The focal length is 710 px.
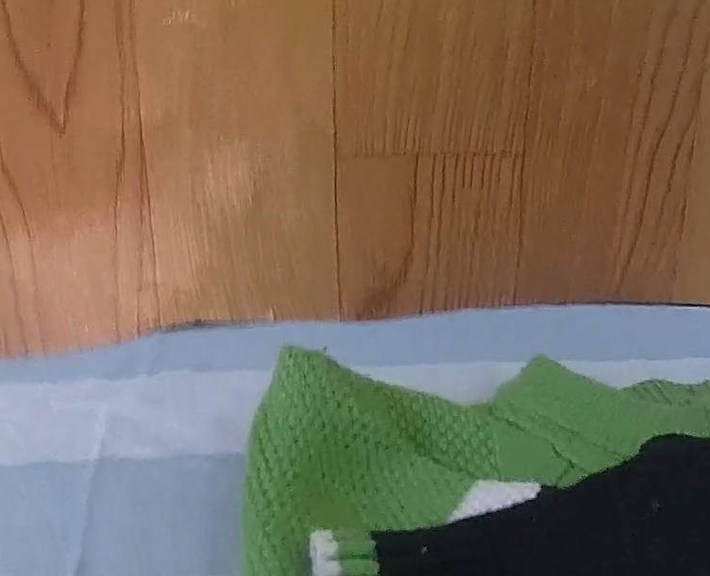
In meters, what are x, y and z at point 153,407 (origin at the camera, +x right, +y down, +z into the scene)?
(-0.081, 0.045, 0.273)

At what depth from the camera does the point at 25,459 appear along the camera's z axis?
24.2 cm

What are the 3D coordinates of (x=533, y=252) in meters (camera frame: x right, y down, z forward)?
(0.089, -0.019, 0.350)

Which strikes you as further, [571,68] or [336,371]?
[571,68]

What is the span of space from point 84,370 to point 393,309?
0.15m

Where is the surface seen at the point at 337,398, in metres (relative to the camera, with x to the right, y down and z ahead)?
(-0.005, 0.033, 0.209)

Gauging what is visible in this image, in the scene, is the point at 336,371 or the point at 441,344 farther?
the point at 441,344

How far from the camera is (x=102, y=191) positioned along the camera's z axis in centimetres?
32.3

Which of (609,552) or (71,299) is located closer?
(609,552)

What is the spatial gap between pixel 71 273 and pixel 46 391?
0.07 metres

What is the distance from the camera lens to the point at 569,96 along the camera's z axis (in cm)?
32.0

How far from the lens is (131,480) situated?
0.749ft

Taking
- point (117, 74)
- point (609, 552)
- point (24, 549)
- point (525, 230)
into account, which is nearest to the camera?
point (609, 552)

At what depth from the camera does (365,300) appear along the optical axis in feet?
1.15

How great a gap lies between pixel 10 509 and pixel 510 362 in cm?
20.8

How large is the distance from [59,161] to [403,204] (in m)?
0.17

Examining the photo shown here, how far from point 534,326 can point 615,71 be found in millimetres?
132

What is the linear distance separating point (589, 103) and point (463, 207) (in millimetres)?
80

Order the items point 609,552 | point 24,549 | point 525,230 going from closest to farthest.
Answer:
1. point 609,552
2. point 24,549
3. point 525,230

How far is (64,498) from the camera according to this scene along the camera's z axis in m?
0.22

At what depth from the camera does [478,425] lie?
0.22 metres

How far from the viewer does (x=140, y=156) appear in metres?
0.32

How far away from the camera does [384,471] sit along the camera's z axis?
19.5 cm
